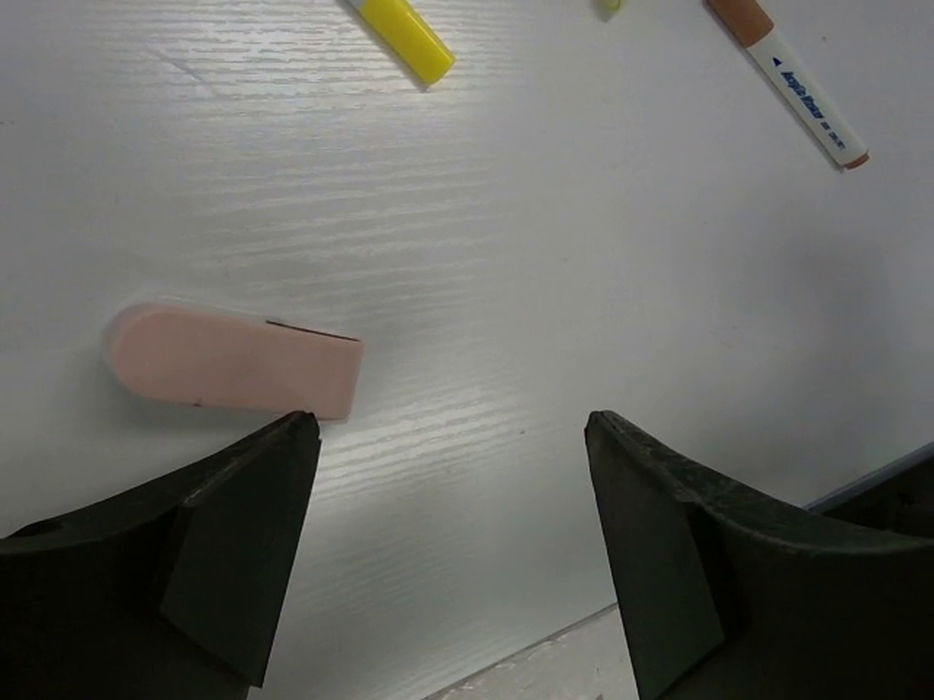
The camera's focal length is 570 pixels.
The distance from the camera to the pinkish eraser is 12.6 cm.
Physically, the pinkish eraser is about 5.9 cm in length.
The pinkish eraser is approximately 2.1 cm in width.
